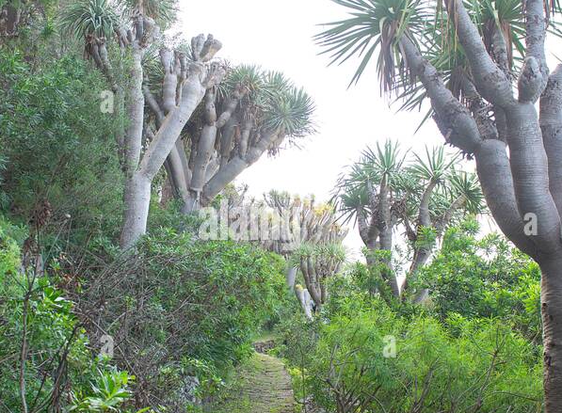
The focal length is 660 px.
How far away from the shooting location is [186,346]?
32.5 ft

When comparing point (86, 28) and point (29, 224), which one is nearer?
point (29, 224)

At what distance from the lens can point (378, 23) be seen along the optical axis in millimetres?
8441

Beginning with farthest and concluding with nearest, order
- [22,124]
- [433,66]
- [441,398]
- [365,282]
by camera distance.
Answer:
[365,282] > [22,124] > [433,66] > [441,398]

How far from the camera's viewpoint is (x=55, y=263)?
6667mm

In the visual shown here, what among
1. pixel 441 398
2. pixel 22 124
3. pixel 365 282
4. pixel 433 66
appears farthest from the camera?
pixel 365 282

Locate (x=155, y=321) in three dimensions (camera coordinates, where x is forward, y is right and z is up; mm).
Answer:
(7988, -1563, -1437)

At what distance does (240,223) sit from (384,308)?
25.4 feet

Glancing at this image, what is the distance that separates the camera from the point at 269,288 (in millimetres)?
11052

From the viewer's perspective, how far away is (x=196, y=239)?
1161cm

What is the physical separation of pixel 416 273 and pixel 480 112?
5.14 meters

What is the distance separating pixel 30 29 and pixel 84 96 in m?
2.69

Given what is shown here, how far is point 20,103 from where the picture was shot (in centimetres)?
1072

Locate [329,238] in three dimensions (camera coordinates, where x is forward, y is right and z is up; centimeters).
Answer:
(2375, 174, -120)

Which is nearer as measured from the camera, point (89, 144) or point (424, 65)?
point (424, 65)

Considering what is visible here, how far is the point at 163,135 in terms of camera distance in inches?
508

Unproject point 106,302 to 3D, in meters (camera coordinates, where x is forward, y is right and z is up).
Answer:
(7.34, -2.00, -1.11)

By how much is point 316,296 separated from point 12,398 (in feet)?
51.7

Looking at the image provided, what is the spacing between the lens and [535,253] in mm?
6937

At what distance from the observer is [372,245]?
50.1 feet

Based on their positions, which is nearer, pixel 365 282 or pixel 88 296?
pixel 88 296

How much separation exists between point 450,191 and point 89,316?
1157 cm

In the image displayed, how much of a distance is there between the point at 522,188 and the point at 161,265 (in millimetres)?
5265
